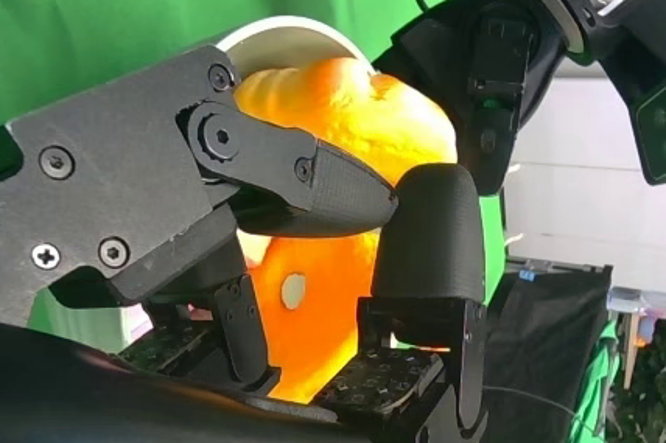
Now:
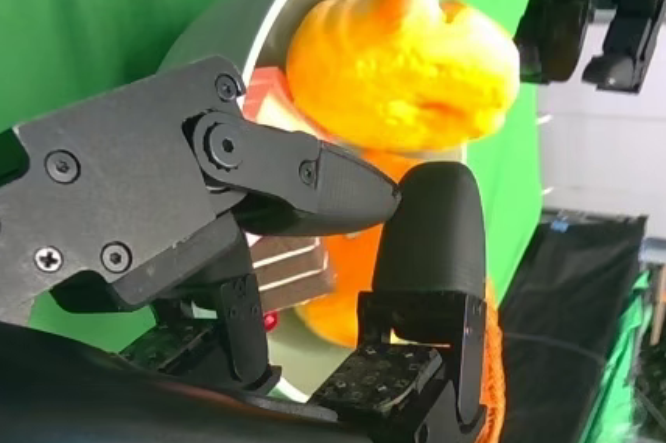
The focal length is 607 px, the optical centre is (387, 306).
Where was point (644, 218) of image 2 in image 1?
[610, 268]
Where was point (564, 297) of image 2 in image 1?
[531, 347]
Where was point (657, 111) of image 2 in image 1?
[621, 162]
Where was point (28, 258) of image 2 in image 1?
on the gripper
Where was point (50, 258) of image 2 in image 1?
on the gripper
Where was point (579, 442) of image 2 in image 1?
out of view
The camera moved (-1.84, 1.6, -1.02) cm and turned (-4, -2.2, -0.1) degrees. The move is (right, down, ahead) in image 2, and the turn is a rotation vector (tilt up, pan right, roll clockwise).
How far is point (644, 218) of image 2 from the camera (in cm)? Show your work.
In image 1: (610, 268)
Lens distortion: small
With the camera's turn undone = (610, 268) rotated by (4, 2.2, 0.1) degrees = (639, 225)
Disparity in y = 225 - 218 = 7 px, too small to triangulate
Depth by eye ≈ 126.3 cm
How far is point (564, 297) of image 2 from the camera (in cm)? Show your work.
In image 1: (531, 347)
Lens distortion: small
With the camera's turn undone = (531, 347) rotated by (4, 2.2, 0.1) degrees = (555, 305)
Disparity in x = 555 - 564 = -9 px, too small to triangulate
Depth by eye ≈ 116.4 cm
